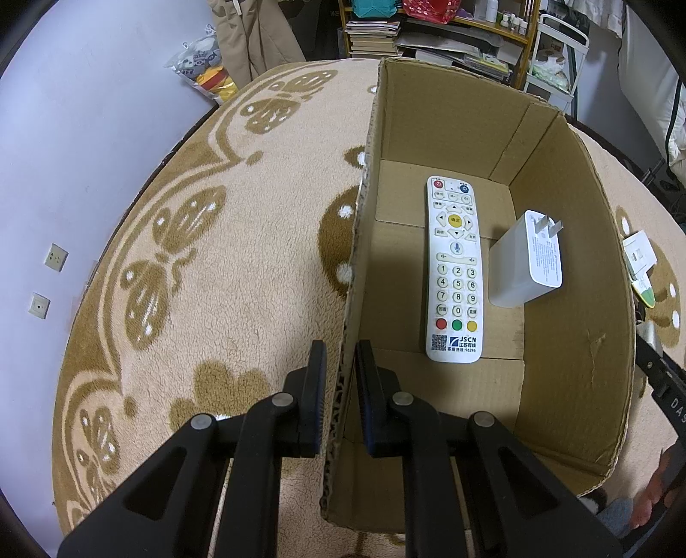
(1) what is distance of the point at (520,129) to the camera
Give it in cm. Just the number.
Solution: 14.5
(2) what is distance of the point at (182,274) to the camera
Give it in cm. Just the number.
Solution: 22.2
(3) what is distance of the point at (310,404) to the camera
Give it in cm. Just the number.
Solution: 7.6
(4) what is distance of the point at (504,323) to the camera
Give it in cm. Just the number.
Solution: 17.2
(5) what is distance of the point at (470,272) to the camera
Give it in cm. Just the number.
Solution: 16.9
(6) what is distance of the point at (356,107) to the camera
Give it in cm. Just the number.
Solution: 27.5
